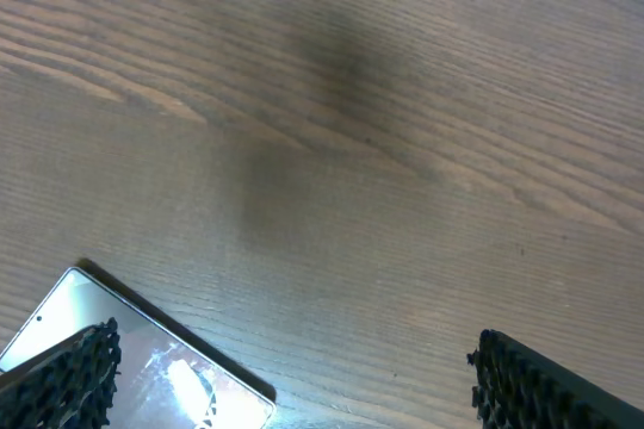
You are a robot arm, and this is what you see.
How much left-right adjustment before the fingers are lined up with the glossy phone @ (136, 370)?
Left by 10.7 cm
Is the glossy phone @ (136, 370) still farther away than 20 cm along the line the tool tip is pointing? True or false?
False
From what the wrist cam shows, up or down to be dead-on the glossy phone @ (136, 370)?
Down
